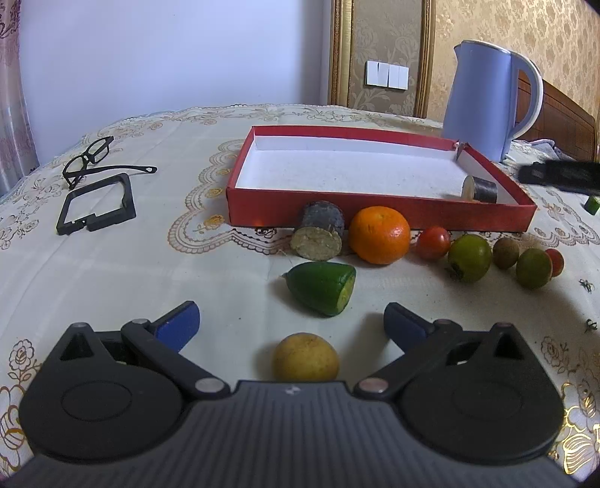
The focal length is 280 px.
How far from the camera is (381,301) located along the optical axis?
0.162 metres

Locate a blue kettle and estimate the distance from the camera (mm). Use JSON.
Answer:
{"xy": [488, 98], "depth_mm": 364}

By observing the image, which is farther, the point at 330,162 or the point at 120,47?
the point at 120,47

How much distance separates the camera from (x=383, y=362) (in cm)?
12.8

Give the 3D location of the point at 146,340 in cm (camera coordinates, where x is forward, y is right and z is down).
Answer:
(7.8, -4.7, 3.3)

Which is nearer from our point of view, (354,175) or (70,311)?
(70,311)

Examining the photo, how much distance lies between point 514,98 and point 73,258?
2.226 feet

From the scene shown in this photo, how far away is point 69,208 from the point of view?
249 mm

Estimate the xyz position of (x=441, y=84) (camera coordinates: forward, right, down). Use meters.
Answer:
(0.896, 0.605, -0.621)

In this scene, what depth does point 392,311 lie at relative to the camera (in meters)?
0.125

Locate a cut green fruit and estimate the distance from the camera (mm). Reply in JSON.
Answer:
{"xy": [323, 287], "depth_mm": 143}

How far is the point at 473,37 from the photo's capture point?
780 millimetres

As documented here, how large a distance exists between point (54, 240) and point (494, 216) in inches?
16.62

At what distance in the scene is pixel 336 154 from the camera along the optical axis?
1.145ft

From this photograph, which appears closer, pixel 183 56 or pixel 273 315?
pixel 273 315

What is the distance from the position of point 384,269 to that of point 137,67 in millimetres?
1008

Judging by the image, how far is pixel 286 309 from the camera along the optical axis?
0.156 m

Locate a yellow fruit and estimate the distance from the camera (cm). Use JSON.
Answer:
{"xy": [306, 357], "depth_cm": 10.9}

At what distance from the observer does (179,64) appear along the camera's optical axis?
75.8 centimetres

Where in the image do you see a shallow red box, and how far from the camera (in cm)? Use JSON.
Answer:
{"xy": [350, 166], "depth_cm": 32.2}

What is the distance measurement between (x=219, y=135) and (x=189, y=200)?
0.220 m
